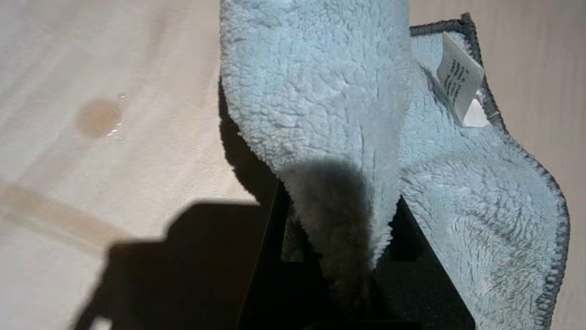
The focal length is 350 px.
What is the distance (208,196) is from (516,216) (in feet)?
0.381

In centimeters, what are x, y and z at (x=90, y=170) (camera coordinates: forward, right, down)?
(12.2, -6.8, 0.2)

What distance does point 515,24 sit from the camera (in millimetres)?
174

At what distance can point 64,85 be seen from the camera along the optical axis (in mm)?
127

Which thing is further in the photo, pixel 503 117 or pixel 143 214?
pixel 503 117

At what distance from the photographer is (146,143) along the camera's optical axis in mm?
127

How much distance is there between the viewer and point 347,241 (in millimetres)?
81

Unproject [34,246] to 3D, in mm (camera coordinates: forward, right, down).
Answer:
(114, -81, 26)

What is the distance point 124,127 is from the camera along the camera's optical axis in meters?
0.127

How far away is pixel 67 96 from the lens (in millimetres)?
126

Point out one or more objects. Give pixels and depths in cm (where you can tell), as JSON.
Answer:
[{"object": "light blue fluffy cloth", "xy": [327, 80]}, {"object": "brown drop", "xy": [99, 116], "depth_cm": 12.6}]

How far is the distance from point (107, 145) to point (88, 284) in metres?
0.046

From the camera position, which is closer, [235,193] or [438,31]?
[235,193]

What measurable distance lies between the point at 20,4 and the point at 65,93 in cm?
3.8

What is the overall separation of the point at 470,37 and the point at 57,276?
19.0 cm

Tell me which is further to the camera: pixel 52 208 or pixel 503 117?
pixel 503 117

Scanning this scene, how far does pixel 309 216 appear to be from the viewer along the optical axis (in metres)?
0.086

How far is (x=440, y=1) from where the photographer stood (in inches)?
6.60
